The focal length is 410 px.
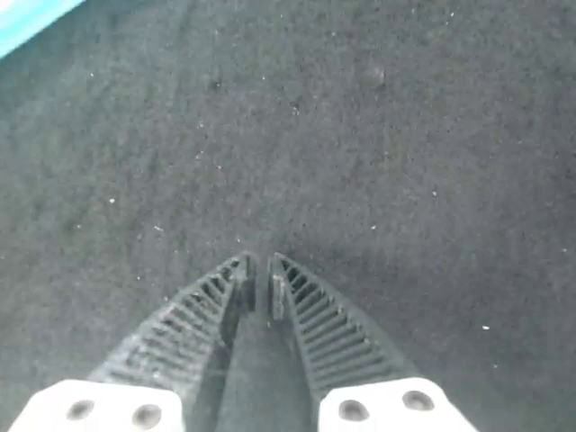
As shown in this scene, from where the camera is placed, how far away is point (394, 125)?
5.51 inches

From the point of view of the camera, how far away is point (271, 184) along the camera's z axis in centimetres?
14.0

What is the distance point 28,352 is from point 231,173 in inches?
3.57

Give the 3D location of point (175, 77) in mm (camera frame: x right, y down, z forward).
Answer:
(-37, -47, 145)

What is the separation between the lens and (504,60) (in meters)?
0.141

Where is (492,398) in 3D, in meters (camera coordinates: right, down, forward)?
(0.067, 0.060, 0.131)

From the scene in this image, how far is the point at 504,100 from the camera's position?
139 millimetres

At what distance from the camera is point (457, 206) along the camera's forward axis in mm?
137

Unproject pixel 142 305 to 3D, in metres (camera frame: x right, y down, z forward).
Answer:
(-0.047, 0.032, 0.138)

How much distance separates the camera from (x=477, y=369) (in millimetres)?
132

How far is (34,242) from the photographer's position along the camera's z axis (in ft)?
0.462

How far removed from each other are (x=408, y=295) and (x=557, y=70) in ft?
0.304

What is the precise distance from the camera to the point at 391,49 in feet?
0.468

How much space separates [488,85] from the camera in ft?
0.460

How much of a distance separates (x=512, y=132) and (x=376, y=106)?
1.82 inches

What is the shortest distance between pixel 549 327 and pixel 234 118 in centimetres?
12.5

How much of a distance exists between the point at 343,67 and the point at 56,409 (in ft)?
0.414

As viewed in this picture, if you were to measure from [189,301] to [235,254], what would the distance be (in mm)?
34
